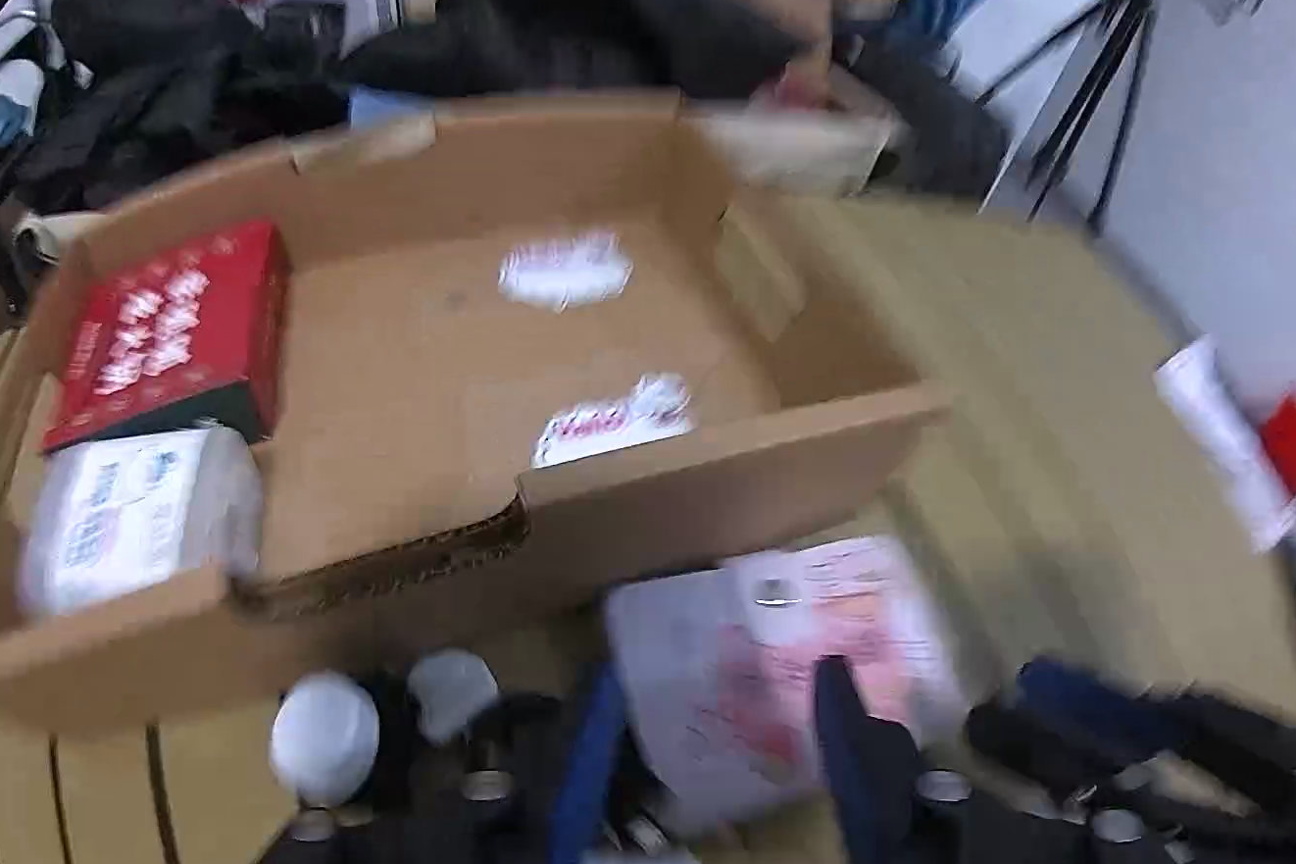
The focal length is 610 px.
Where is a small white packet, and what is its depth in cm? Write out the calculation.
Position in the image: (616, 424)
Opposite edges: (539, 436), (690, 398)
Size in pixels = √((690 - 539)² + (436 - 398)²) = 156 px
Real size ≈ 6.0 cm
Depth = focal length × real size / size in pixels = 610 × 6.0 / 156 = 23.5 cm
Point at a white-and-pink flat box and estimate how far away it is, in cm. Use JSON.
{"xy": [787, 649], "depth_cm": 17.7}
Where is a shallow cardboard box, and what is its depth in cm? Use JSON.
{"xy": [719, 473], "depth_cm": 14.5}
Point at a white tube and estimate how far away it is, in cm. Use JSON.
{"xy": [1219, 443], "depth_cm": 37.2}
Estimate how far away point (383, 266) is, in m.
0.236
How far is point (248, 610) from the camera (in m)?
0.100
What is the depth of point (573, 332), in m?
0.240
